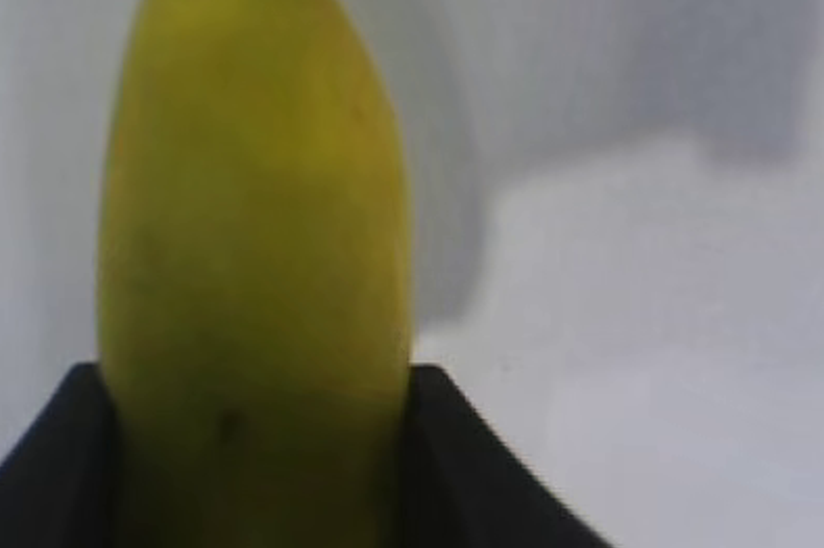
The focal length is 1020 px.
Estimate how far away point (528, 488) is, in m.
0.09
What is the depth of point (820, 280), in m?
0.13
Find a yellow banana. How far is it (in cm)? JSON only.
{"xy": [253, 223], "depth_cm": 8.8}
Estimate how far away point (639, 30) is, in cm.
11.9
